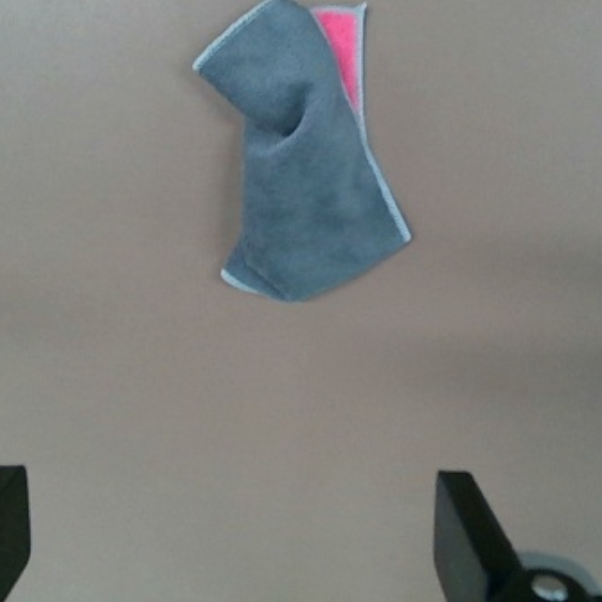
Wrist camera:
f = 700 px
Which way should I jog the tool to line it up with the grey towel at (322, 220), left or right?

Right.

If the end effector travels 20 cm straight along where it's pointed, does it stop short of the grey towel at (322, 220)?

Yes.

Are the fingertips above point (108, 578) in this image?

Yes.

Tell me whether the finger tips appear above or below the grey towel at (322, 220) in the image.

Below.

